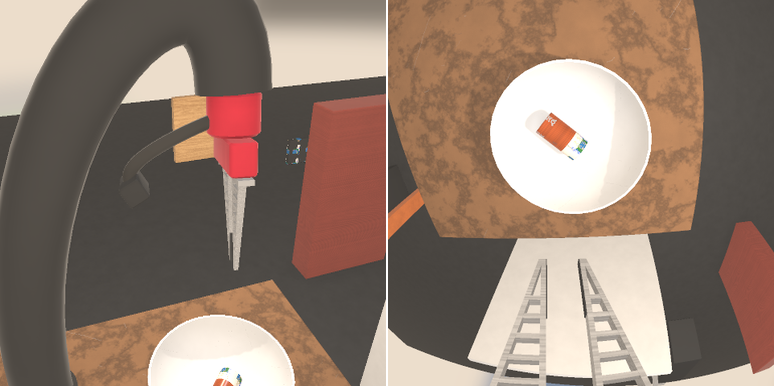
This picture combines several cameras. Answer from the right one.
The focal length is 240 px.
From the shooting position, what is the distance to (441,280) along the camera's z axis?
191.4cm

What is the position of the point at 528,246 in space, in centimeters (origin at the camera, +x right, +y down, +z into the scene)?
(-20.3, 21.0, 88.9)

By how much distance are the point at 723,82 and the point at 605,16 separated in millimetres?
1097

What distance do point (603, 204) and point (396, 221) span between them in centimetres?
141.3

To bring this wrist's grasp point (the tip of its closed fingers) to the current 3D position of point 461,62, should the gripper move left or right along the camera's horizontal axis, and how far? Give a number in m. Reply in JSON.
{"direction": "left", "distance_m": 0.154}

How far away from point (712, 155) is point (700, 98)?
1.080m

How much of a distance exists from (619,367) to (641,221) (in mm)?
373

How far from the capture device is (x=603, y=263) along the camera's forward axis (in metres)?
0.778

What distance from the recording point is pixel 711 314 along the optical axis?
193.9cm

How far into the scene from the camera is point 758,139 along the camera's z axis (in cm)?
111.4

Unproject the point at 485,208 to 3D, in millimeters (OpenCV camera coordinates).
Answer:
(-167, 28, 390)

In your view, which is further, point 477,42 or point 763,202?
point 763,202

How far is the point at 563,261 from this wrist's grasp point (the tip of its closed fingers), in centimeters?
70.3

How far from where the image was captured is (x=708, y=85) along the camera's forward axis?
39.76 inches

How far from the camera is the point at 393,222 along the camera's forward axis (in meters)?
1.087

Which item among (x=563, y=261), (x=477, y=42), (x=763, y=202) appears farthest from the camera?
(x=763, y=202)

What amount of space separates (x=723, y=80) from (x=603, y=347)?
1.279m

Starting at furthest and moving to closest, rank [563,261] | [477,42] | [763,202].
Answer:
[763,202], [563,261], [477,42]

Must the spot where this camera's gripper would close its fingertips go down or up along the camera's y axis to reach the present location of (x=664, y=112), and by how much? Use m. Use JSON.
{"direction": "up", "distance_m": 0.148}

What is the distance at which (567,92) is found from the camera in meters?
0.284

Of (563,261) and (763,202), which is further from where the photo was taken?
(763,202)

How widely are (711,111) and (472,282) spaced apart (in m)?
2.216

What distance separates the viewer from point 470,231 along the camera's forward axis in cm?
41.9

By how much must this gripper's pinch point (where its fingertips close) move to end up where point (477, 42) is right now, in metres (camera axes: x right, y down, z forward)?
(-0.125, -0.250, 0.125)

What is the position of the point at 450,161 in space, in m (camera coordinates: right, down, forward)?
(-0.217, -0.053, 0.348)

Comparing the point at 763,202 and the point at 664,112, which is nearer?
the point at 664,112

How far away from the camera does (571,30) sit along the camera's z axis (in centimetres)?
25.1
